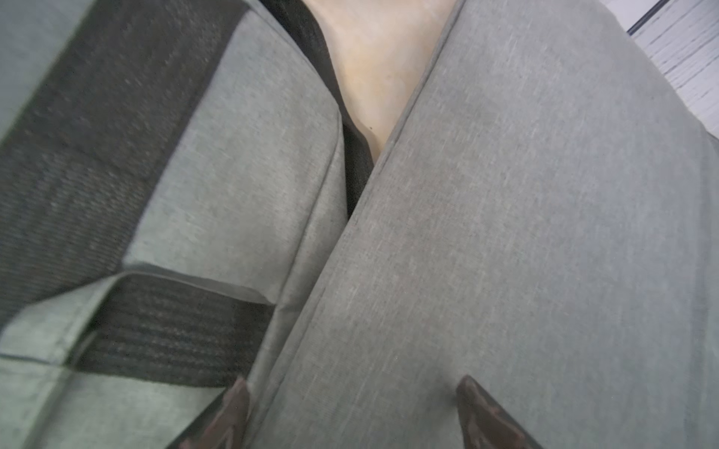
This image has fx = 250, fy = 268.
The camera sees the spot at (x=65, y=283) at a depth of seven centimetres.
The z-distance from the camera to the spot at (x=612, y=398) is twelve centimetres.
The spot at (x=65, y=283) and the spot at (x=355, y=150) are eleven centimetres apart.
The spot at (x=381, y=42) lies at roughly fifteen centimetres from the camera.
